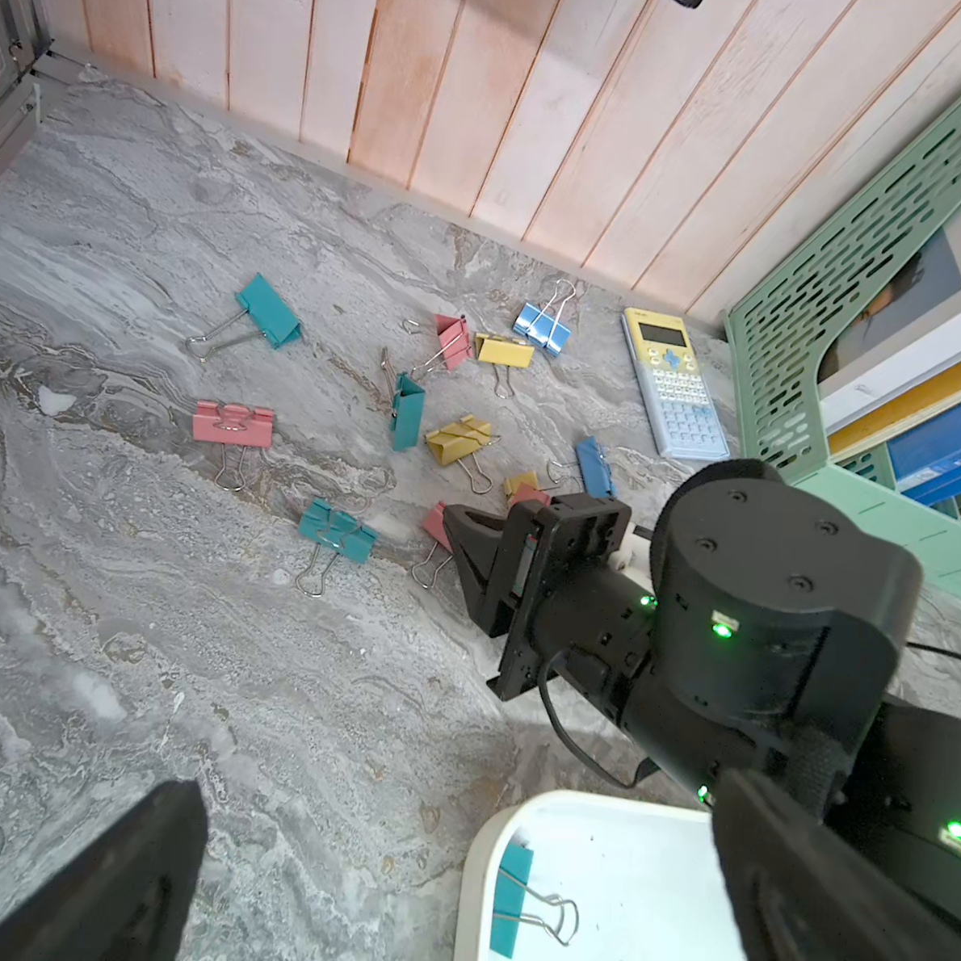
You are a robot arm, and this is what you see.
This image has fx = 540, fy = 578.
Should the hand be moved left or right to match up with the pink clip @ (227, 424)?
left

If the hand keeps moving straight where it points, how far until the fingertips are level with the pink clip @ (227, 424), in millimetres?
approx. 275 millimetres

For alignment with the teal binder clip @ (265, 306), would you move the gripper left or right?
left

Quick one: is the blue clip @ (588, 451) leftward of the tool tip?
no

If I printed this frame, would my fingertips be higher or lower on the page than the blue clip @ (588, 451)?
lower

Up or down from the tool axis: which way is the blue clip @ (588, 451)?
down

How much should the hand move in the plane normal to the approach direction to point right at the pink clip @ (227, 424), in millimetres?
left: 153 millimetres; down: 39 millimetres

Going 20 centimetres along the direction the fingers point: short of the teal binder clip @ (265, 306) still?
yes

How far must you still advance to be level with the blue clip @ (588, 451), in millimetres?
approx. 369 millimetres

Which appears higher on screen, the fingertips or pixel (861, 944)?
the fingertips

